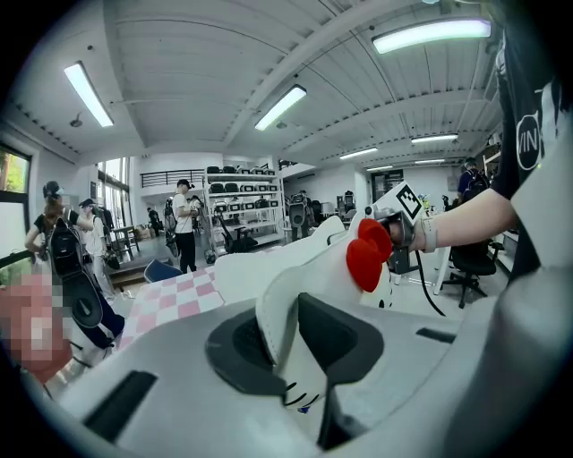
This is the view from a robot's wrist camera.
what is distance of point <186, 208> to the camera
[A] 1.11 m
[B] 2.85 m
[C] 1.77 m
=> C
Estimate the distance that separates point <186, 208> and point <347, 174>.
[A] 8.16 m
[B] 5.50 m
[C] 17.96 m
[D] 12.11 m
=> B
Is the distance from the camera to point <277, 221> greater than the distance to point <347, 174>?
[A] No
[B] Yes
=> A
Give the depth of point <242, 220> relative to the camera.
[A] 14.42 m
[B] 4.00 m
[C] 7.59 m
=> B
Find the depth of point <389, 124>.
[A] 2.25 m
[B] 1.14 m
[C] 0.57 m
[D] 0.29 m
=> A
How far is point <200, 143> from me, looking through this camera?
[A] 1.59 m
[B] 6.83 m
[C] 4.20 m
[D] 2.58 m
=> D
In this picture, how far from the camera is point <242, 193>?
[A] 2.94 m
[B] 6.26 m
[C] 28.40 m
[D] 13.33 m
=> A
